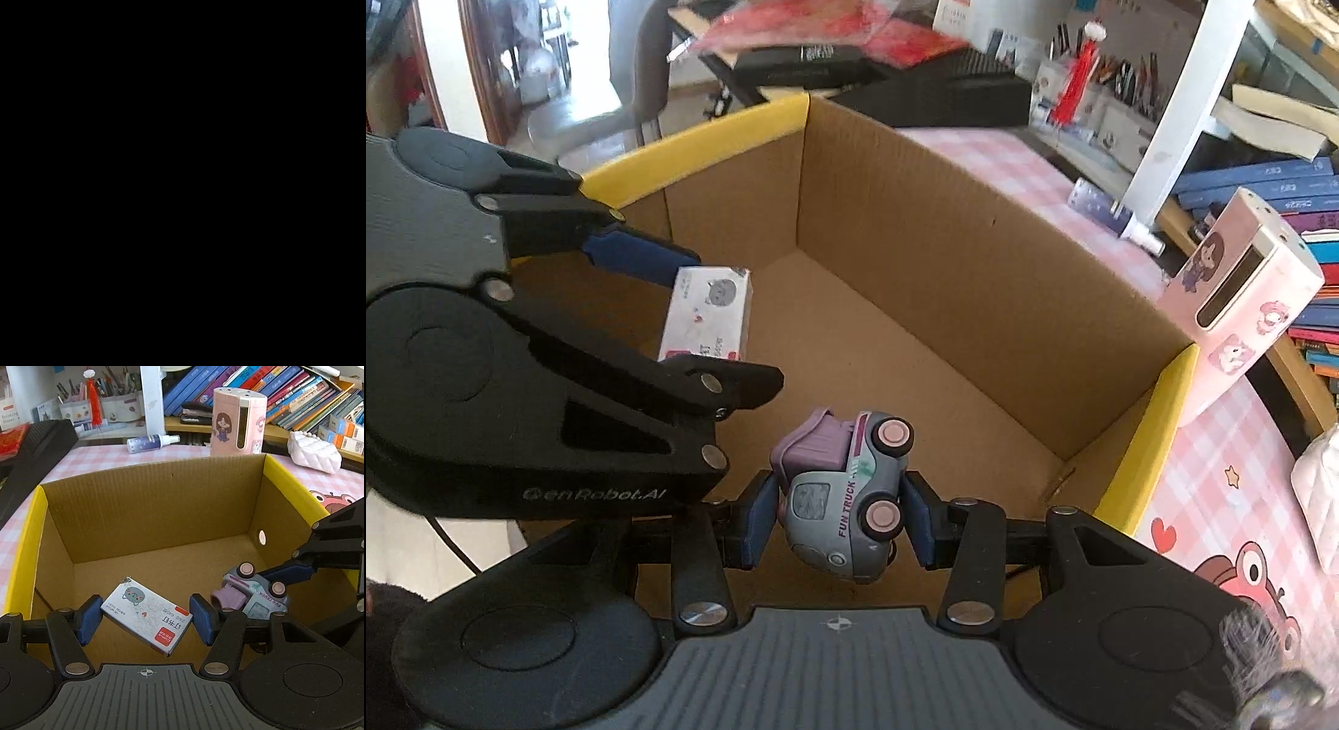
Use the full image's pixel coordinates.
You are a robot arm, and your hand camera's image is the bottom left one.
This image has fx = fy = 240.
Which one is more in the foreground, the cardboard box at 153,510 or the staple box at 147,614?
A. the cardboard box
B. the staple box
B. the staple box
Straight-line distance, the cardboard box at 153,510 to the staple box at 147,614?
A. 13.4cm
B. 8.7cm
A. 13.4cm
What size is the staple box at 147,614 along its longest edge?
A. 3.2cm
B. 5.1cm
B. 5.1cm
